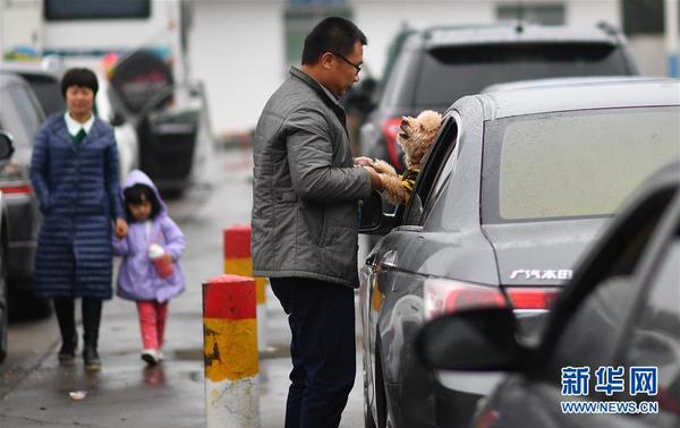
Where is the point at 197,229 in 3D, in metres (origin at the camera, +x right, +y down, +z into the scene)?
(-1.59, 0.17, 35.69)

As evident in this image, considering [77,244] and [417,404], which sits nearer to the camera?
[417,404]

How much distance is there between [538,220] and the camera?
9547 millimetres

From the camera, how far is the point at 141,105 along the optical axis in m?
43.6

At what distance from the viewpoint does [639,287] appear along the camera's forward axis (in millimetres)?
5645

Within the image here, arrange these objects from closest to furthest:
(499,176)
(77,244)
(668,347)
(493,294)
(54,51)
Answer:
1. (668,347)
2. (493,294)
3. (499,176)
4. (77,244)
5. (54,51)

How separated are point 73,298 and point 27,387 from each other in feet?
4.58

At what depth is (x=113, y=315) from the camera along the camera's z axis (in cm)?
2319

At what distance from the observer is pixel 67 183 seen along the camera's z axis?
60.8 ft

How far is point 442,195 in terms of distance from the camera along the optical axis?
10266 mm

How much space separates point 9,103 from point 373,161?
10764mm

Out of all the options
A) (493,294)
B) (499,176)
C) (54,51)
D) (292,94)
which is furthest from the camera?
(54,51)

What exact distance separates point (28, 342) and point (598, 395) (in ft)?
48.7

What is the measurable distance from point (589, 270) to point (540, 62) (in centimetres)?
1620

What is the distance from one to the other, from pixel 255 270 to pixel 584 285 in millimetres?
5684

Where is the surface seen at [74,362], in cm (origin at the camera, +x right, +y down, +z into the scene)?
(-158, 89, 1903)

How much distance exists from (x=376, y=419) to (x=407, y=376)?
6.88ft

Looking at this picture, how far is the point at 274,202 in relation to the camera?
11.9 m

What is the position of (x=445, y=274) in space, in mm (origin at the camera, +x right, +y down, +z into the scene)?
(303, 173, 9156)

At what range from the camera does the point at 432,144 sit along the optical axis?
12.4 m

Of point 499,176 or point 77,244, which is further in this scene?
point 77,244

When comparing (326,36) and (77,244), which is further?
(77,244)

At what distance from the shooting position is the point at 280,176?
11.9 m
